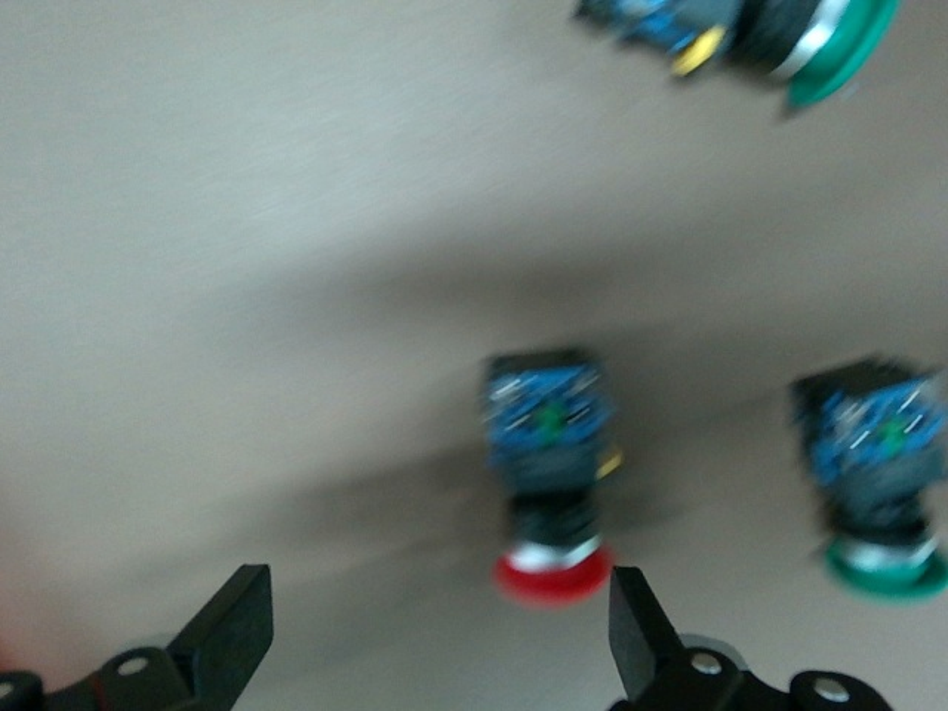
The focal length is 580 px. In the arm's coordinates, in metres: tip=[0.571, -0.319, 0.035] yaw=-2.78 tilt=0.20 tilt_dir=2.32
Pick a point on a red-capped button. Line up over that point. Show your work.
Red-capped button: pixel (550, 476)
Spot straight below the gripper: (440, 500)
Gap right in the image ≈ 0.035 m
Gap up in the image ≈ 0.020 m
Image right, in the arm's axes = (cos(yaw), sin(yaw)) = (cos(-2.78), sin(-2.78)) = (-0.935, -0.354)
Image up, in the arm's axes = (-sin(yaw), cos(yaw)) = (0.354, -0.935)
Move = gap right × image right + gap up × image up = 0.035 × (-0.935, -0.354) + 0.020 × (0.354, -0.935) = (-0.026, -0.031) m
New position = tip + move = (0.571, -0.319) + (-0.026, -0.031) = (0.545, -0.350) m
Length of the move = √((-0.026)² + (-0.031)²) = 0.040 m
Lined up already (within 0.02 m)? 0.040 ≥ 0.02, so no
